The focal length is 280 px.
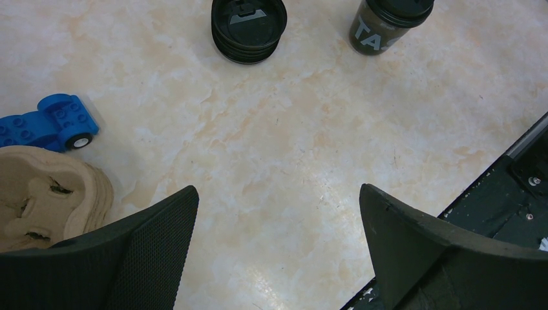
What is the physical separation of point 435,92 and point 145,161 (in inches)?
16.83

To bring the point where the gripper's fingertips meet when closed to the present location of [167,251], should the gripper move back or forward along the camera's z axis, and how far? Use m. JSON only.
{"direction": "back", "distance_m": 0.041}

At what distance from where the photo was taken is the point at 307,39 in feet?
1.37

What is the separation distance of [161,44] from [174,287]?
35.1 centimetres

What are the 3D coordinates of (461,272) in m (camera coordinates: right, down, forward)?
(0.043, 0.028, 0.066)

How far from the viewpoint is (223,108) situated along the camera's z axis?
0.37 m

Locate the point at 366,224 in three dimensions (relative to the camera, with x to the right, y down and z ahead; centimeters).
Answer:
(4.3, 3.4, 13.7)

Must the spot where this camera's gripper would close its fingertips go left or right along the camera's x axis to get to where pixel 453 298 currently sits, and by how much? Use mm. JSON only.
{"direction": "right", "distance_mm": 44}

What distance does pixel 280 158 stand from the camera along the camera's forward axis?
36.1 cm

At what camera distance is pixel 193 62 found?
1.237 feet

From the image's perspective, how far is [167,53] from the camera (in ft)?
1.23

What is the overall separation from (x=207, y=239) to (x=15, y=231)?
0.18m

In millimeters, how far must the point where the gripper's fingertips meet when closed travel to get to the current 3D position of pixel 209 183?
207

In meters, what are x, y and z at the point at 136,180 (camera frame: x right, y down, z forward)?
(-0.166, 0.030, 0.325)

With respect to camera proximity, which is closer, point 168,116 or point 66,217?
point 66,217

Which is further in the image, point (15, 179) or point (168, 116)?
point (168, 116)

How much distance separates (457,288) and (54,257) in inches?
3.53

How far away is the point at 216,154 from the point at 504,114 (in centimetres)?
45.2

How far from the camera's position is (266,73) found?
0.39m

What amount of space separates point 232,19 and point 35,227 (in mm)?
307

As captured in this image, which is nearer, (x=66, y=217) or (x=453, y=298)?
(x=453, y=298)

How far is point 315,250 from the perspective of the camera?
337mm

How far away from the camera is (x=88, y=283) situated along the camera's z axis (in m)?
0.06

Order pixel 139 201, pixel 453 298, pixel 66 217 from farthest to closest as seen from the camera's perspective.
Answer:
pixel 139 201
pixel 66 217
pixel 453 298

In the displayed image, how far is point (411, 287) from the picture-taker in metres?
0.09

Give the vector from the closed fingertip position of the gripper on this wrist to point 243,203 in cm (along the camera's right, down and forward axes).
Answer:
(-4.2, 3.9, 18.9)

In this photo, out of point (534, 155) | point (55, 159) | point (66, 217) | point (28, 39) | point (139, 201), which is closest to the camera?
point (55, 159)
